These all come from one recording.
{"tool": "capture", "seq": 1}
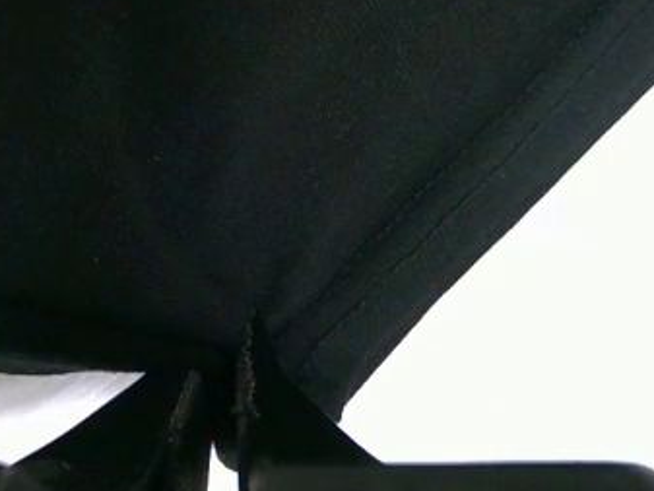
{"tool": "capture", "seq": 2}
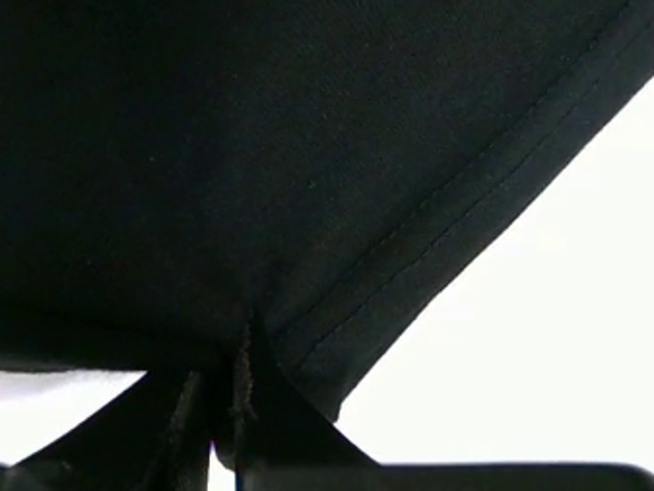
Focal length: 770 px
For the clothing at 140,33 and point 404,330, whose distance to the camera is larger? point 404,330
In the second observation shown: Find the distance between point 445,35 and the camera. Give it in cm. 13.3 cm
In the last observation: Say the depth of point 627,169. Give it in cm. 19.9 cm
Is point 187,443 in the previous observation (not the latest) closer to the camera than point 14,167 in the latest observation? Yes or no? yes
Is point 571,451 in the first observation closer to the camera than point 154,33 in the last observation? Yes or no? no
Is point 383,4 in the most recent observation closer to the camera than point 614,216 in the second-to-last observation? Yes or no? yes
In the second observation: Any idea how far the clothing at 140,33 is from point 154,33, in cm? 0.2 cm
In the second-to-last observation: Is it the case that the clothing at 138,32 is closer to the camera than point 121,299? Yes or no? yes
